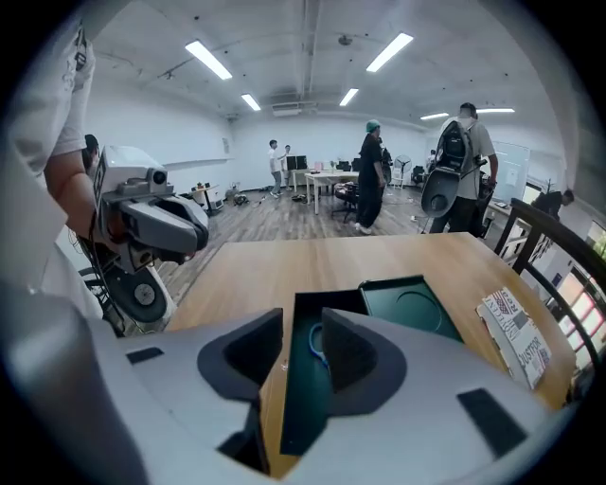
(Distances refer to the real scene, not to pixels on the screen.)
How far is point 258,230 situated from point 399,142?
5984mm

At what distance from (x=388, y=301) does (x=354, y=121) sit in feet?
19.634

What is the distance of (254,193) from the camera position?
5.183 meters

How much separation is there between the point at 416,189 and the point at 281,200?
5692mm

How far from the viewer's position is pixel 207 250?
1.916 metres

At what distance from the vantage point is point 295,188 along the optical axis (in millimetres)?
4833

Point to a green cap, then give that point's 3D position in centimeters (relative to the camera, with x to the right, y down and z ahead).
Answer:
(372, 125), at (89.0, -148.1, 143.3)

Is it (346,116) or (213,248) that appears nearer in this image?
(213,248)

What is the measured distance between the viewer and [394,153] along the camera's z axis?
4.452 meters

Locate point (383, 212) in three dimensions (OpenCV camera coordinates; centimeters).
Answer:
(169.9, -60.0, 278.6)

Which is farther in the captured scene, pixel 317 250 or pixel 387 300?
pixel 317 250

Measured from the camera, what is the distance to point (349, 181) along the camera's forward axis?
2693 mm

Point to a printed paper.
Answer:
(513, 334)

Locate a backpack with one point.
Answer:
(461, 160)

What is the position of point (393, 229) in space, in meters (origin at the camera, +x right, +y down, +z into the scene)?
(1.497, -0.184, 2.142)

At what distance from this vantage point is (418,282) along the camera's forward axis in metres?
0.228

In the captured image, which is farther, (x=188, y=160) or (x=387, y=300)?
(x=188, y=160)

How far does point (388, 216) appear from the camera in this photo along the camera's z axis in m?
2.616

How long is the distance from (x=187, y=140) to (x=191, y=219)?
4.275 metres

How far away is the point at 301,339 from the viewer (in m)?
0.230
